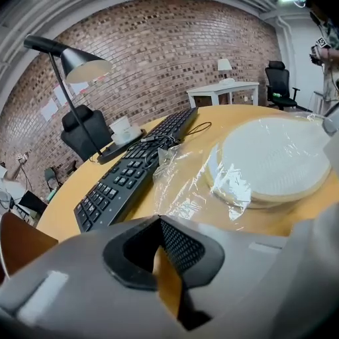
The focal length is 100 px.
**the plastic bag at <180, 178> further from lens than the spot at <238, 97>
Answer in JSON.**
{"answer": false}

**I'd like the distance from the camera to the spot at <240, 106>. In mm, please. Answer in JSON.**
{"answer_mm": 299}

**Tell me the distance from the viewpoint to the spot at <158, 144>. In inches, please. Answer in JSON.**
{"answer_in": 7.5}

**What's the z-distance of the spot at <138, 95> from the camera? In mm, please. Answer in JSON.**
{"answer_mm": 1082}

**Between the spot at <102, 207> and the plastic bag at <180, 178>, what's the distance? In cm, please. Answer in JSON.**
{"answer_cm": 11.8}

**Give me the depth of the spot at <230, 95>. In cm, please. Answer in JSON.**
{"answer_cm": 133.3}

